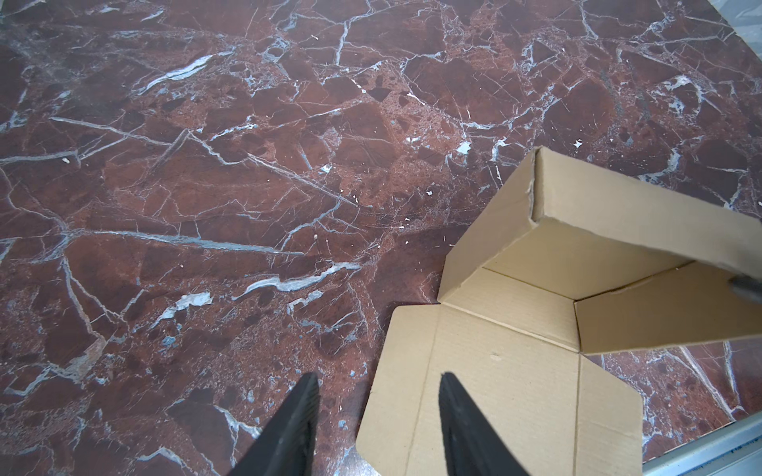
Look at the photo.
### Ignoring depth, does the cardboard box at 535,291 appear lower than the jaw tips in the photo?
no

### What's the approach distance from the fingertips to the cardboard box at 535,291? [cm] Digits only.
16.3

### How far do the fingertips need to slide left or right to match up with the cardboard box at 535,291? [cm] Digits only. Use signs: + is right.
16.4

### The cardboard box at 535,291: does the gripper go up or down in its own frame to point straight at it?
down

